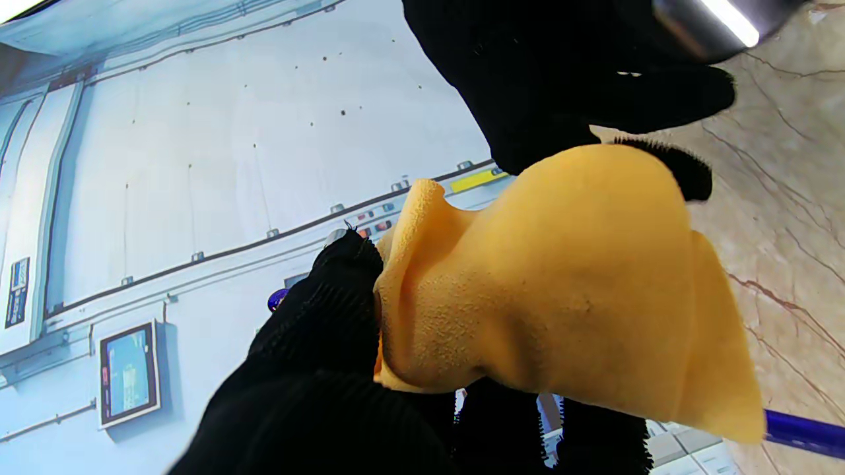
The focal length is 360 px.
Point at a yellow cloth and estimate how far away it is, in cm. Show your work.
Pixel: (556, 292)
Endpoints: (562, 395), (600, 144)
Size in the image = sqrt((600 - 562)^2 + (395 - 144)^2) = 254 px
Real size: about 5.7 cm
Depth = focal length * real size / size in the image = 360 * 5.7 / 254 = 8.1 cm
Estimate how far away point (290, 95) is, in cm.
61.6
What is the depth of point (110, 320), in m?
0.470
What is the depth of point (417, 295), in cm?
8.3
